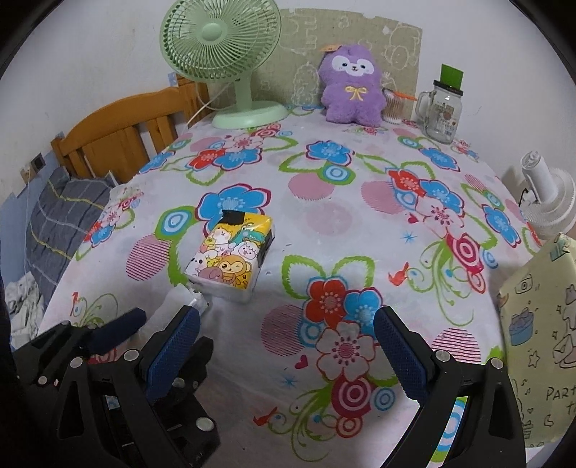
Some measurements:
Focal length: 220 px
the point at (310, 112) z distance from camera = 45.4 centimeters.
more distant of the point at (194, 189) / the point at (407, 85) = The point at (407, 85).
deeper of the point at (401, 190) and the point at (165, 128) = The point at (165, 128).
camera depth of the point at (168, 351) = 7.5 centimeters.
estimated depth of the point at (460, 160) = 32.2 centimeters.
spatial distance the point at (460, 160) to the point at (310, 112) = 35.7 centimeters.
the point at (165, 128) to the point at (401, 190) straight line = 68.1 centimeters.
